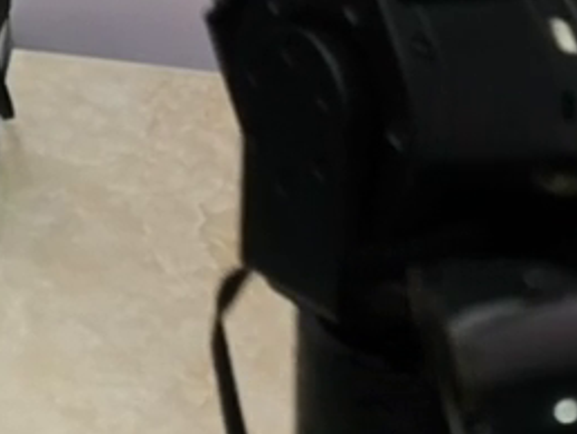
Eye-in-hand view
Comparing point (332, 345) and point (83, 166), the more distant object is point (83, 166).
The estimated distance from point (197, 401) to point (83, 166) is 19.5 centimeters.
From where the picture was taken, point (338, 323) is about 22.4 centimeters away.
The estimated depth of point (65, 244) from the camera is 58.2 centimeters.
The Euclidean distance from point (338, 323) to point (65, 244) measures 37.9 centimeters.
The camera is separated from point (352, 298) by 21.7 centimeters.
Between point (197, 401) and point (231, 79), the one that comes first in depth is point (231, 79).
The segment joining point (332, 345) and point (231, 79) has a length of 5.9 centimeters.
